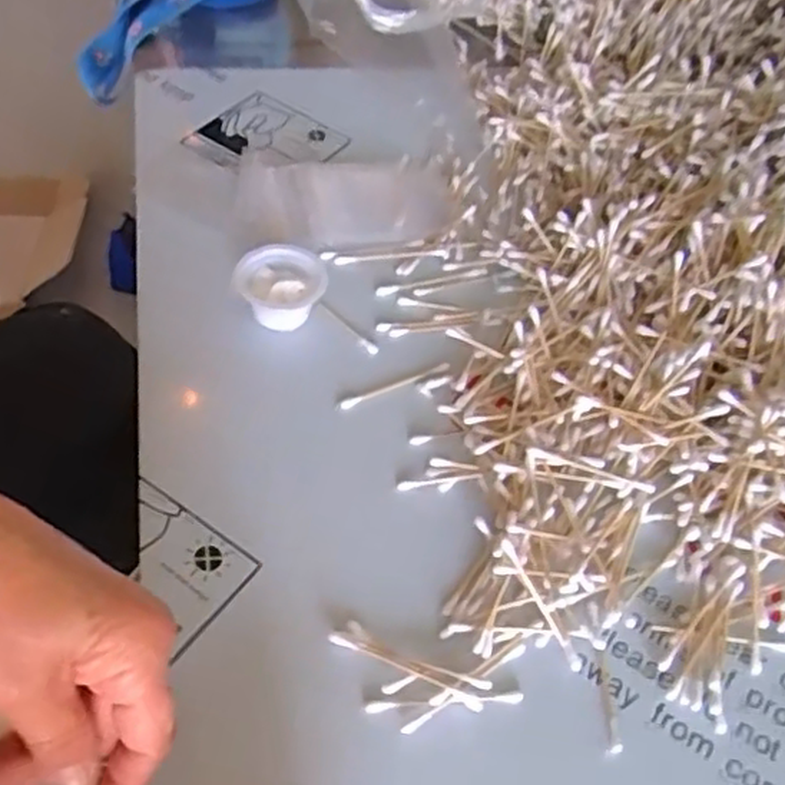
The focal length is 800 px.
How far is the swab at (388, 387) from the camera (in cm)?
47.7
